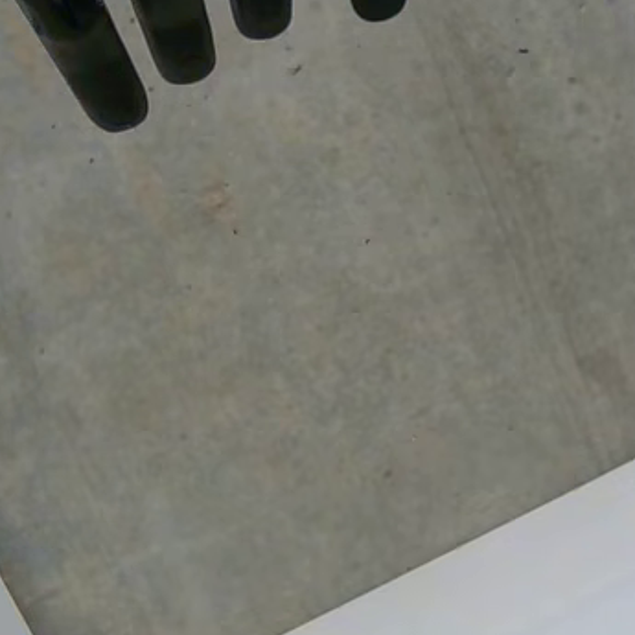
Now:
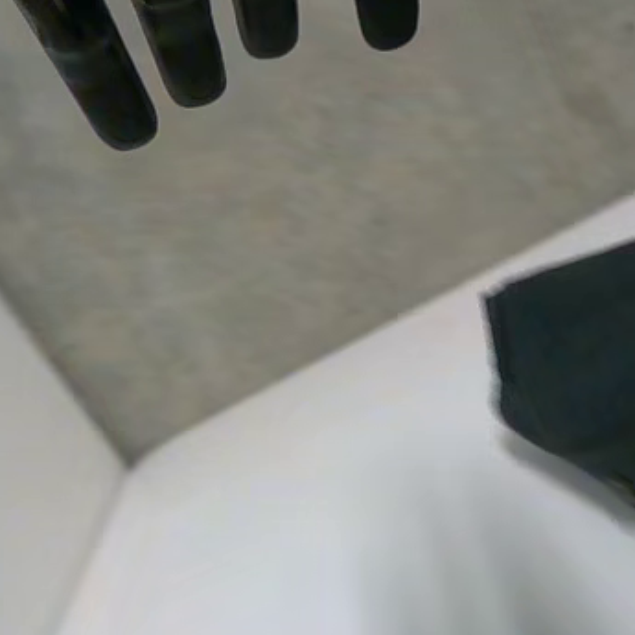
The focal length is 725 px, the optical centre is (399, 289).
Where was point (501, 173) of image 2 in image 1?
[514, 430]
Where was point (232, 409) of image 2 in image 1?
out of view
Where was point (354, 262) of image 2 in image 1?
[360, 515]
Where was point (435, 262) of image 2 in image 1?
[443, 517]
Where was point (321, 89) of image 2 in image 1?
[341, 342]
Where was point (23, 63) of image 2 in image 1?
[45, 302]
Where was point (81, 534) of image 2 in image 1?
out of view
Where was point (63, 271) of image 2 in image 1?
[53, 513]
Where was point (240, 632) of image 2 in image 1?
out of view
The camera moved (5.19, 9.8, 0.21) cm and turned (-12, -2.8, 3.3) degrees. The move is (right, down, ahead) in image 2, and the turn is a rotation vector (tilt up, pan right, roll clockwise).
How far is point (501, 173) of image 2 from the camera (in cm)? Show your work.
Match in image 1: (514, 430)
Lens distortion: small
With the camera's turn undone = (514, 430) rotated by (12, 2.8, -3.3) degrees = (552, 269)
Parallax in y = 269 − 173 = 96 px
Pixels from centre = 269 − 289 = -20 px
Depth = (focal length × move down − pixels from centre × move ahead) ÷ parallax = (725 × 9.8 − (-20) × 0.21) ÷ 96 = (7105 − (-4.2)) ÷ 96 = 7109.2 ÷ 96 = 74.1 cm
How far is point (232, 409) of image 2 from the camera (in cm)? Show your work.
Match in image 1: out of view, so can't triangulate
Depth ≈ 75.2 cm
